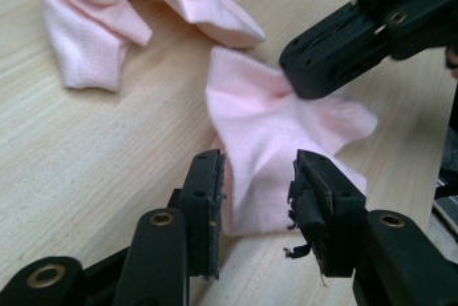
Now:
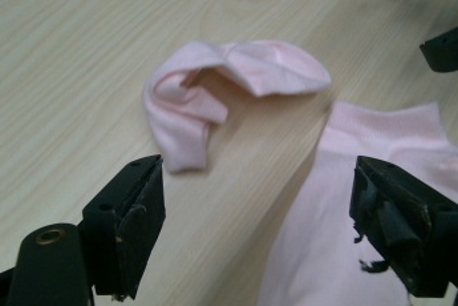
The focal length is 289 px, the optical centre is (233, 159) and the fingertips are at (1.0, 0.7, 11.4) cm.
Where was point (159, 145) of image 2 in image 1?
[55, 49]
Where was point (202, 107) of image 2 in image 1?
[122, 18]
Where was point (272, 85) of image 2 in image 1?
[207, 14]
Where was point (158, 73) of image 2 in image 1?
out of view
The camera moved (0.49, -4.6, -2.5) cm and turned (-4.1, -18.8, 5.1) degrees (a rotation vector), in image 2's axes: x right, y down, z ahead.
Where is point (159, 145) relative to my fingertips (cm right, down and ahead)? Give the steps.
Match in image 1: (55, 49)
Lens distortion: small
Corrected for the turn = (55, 49) rotated by (4.1, 18.8, -5.1) degrees = (156, 52)
Parallax in y = 52 − 145 = -93 px
Pixels from centre = 52 − 159 = -107 px
Depth = (focal length × move down − pixels from centre × move ahead) / parallax = (289 × (-4.6) − (-107) × (-2.5)) / (-93) = (-1329.4 − 267.5) / (-93) = -1596.9 / (-93) = 17.2 cm
Right of the camera = (x − centre x) × depth / focal length = (159 − 233) × 17.2 / 289 = -4.4 cm
Down from the camera = (y − centre y) × depth / focal length = (145 − 159) × 17.2 / 289 = -0.8 cm
Offset = (right, down, depth) − fingertips = (-4.4, -0.8, 17.2) − (1.0, 0.7, 11.4) = (-5.4, -1.5, 5.8) cm
Between the fingers? no
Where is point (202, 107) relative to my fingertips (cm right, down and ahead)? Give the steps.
Match in image 1: (122, 18)
Lens distortion: small
Corrected for the turn = (122, 18) rotated by (4.1, 18.8, -5.1) degrees = (207, 9)
Parallax in y = 9 − 107 = -98 px
Pixels from centre = 9 − 159 = -150 px
Depth = (focal length × move down − pixels from centre × move ahead) / parallax = (289 × (-4.6) − (-150) × (-2.5)) / (-98) = (-1329.4 − 375) / (-98) = -1704.4 / (-98) = 17.4 cm
Right of the camera = (x − centre x) × depth / focal length = (202 − 233) × 17.4 / 289 = -1.9 cm
Down from the camera = (y − centre y) × depth / focal length = (107 − 159) × 17.4 / 289 = -3.1 cm
Offset = (right, down, depth) − fingertips = (-1.9, -3.1, 17.4) − (1.0, 0.7, 11.4) = (-2.9, -3.8, 6.0) cm
Between the fingers? no
